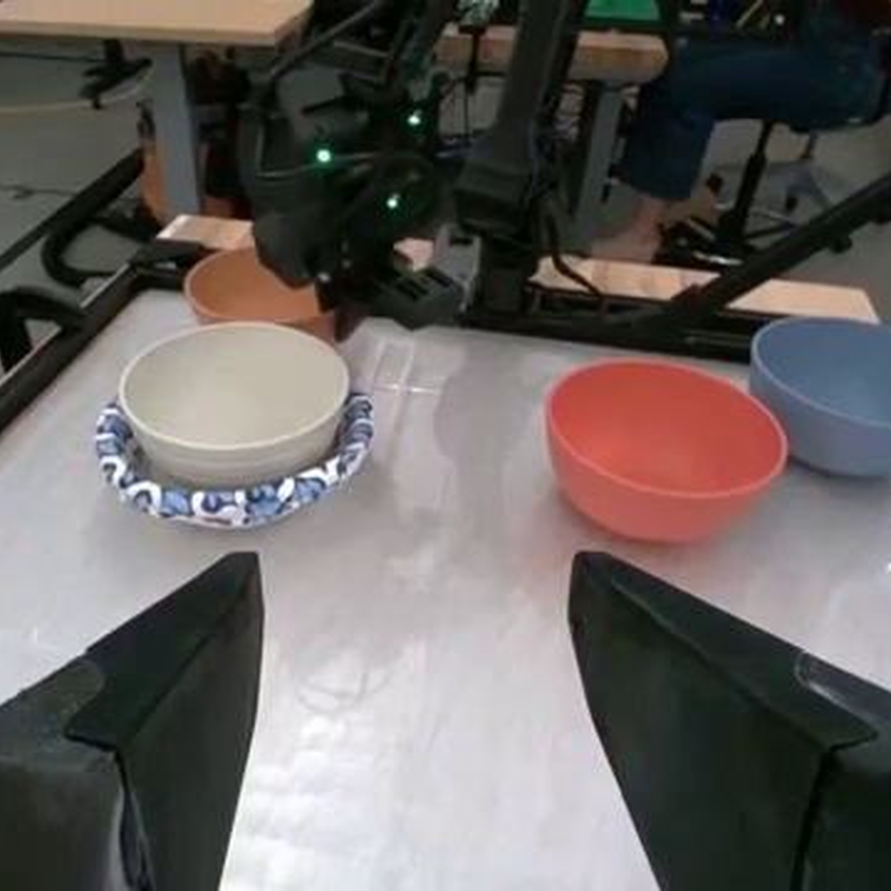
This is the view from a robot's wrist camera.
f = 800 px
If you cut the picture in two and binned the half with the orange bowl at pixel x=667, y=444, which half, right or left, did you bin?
Right
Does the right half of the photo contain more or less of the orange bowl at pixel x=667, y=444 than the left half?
More
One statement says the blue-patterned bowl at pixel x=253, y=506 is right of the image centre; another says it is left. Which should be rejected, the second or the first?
The first
